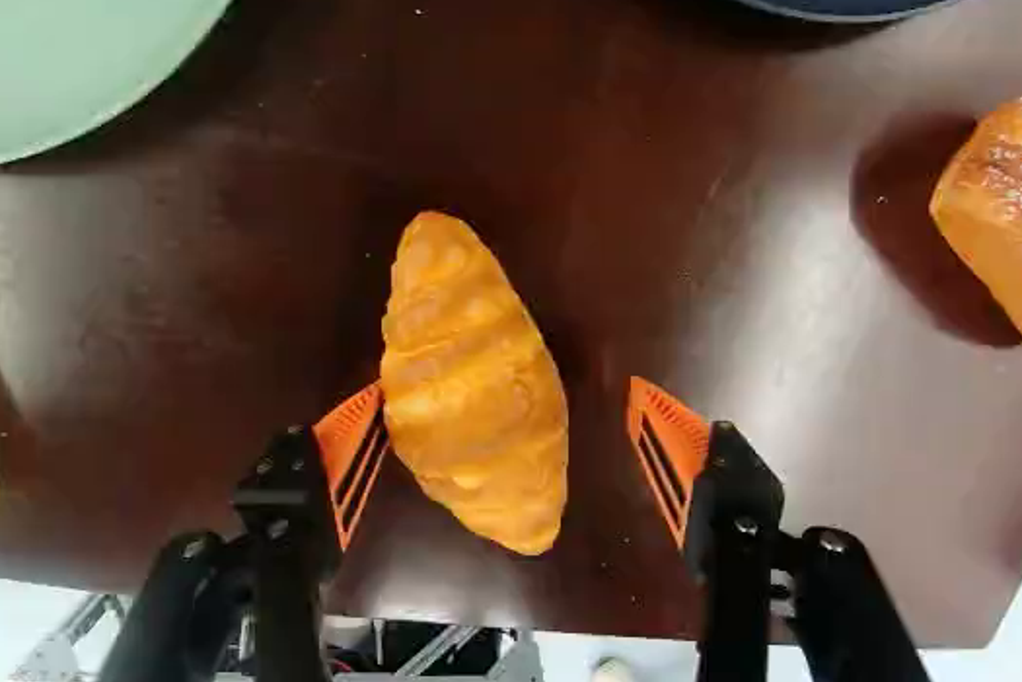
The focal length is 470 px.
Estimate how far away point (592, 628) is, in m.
0.242
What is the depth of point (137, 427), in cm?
19.3
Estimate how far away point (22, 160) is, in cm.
16.5
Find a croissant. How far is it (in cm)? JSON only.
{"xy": [475, 404], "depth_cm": 15.6}
